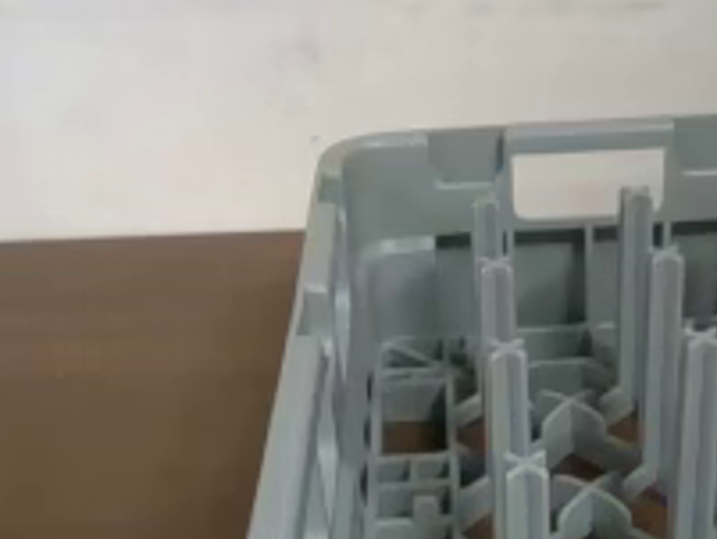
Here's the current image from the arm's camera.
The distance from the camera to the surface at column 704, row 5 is 0.572 meters.
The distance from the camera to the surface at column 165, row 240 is 0.649 meters.
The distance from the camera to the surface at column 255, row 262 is 0.615 meters.
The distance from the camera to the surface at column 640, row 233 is 0.426 meters.
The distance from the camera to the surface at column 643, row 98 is 0.595 meters.
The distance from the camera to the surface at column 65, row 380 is 0.519 meters.
